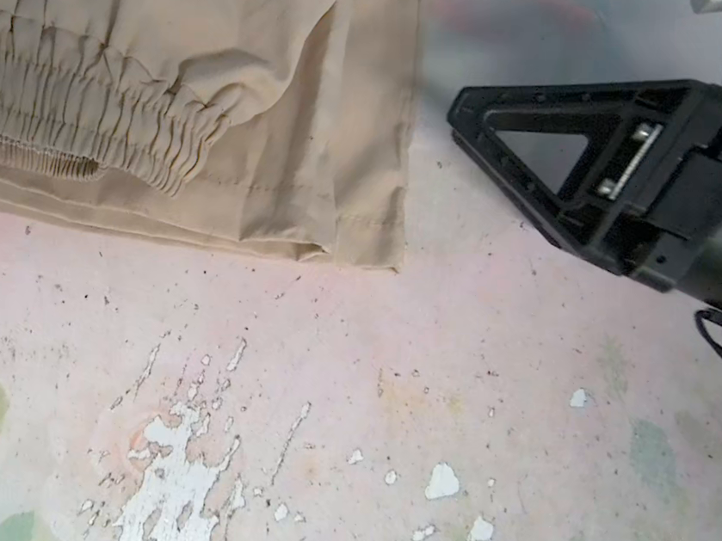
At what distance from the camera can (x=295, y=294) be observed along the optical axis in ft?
1.010

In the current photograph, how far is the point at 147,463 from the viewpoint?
25.9 centimetres

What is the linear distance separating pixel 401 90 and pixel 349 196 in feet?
0.164

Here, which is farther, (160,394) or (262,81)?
(160,394)

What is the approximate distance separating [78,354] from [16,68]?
12.7 cm

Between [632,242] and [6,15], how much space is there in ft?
0.804

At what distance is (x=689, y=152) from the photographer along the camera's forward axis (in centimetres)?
25.6

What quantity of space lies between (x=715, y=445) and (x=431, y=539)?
0.729 feet

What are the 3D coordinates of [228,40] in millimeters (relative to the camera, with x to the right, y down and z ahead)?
(-48, -77, 208)

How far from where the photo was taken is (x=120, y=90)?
0.185 meters

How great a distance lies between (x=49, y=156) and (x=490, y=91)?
0.658ft

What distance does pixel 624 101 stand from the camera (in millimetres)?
268

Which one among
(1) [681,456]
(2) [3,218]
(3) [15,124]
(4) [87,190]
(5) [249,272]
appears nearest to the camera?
(3) [15,124]

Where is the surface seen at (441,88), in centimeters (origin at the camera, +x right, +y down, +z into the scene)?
(3.9, -9.5, 36.6)

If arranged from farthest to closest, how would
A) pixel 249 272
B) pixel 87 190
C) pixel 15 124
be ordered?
pixel 249 272 → pixel 87 190 → pixel 15 124

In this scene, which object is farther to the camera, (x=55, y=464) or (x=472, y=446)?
(x=472, y=446)

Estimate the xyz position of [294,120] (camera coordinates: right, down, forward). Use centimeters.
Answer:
(-2.9, -5.6, 24.2)

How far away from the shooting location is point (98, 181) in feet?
0.667

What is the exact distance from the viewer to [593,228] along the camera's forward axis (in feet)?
0.880

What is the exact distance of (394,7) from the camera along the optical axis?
0.277 metres

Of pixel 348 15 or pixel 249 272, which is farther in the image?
pixel 249 272

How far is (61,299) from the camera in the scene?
240mm

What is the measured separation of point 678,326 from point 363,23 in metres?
0.300
